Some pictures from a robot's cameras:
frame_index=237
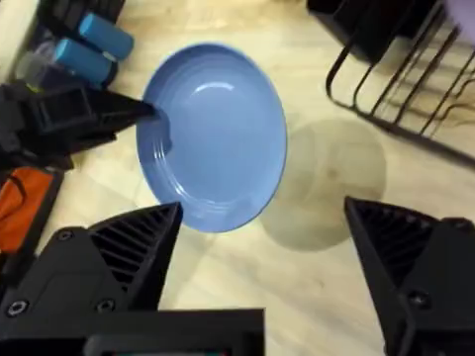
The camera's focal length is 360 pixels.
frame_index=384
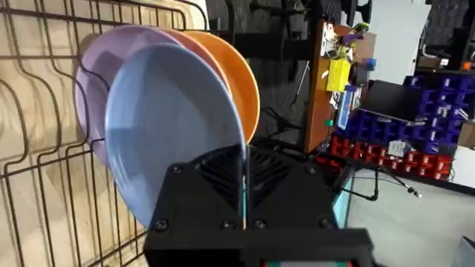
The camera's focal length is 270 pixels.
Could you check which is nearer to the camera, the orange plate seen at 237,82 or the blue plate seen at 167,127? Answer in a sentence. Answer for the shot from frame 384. Of the orange plate seen at 237,82 and the blue plate seen at 167,127, the lower depth value goes to the blue plate.
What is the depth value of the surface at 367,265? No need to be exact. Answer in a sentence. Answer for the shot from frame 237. The camera sees the surface at 367,265 at a depth of 6 inches.
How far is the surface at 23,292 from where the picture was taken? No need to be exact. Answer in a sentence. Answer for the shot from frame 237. The picture puts the surface at 23,292 at a depth of 5 inches.
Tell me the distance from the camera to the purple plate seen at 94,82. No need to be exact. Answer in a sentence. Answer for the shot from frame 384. From the lens, the purple plate seen at 94,82 is about 12 inches away.
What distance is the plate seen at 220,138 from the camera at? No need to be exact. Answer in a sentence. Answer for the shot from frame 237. The camera sees the plate seen at 220,138 at a depth of 14 inches.
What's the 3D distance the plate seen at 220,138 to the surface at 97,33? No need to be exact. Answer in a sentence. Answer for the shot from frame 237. A string stretched from the plate seen at 220,138 to the surface at 97,33 would measure 25 inches.
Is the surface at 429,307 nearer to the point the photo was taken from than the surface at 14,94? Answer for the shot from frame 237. yep
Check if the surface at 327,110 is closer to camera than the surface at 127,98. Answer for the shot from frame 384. nope
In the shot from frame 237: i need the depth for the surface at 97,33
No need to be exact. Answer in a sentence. From the lens, the surface at 97,33 is about 33 inches away.
